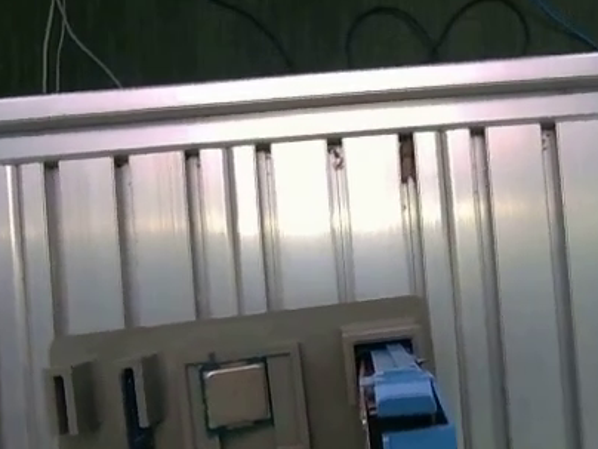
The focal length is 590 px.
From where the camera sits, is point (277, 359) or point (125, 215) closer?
point (277, 359)

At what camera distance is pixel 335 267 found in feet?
1.067

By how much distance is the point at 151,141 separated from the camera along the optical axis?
342mm

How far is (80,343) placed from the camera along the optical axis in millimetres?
326

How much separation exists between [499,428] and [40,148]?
0.985ft

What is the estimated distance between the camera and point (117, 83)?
49.04 inches

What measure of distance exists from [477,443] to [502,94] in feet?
0.649

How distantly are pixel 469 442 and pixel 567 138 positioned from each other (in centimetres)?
17.8

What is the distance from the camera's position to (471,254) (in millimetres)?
319

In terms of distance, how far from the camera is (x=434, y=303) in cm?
31.8

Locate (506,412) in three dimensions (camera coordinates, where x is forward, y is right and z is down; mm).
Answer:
(309, 115, 104)

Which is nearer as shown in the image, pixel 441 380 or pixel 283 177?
pixel 441 380

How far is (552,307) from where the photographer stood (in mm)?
311

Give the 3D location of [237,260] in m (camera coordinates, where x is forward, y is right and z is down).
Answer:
(0.333, -0.034, 0.020)

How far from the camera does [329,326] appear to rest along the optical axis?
1.027 ft

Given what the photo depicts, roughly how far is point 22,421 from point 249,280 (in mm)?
149

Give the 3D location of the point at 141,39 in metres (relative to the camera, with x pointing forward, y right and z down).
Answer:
(1.249, -0.313, -0.370)

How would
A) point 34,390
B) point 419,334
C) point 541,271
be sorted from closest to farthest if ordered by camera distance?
point 419,334
point 541,271
point 34,390

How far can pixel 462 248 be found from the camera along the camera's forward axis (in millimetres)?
320

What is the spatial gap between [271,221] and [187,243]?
48 mm

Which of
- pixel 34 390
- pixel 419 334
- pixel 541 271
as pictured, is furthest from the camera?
pixel 34 390

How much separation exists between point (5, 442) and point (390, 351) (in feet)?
0.750

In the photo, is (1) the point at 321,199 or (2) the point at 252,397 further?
(1) the point at 321,199
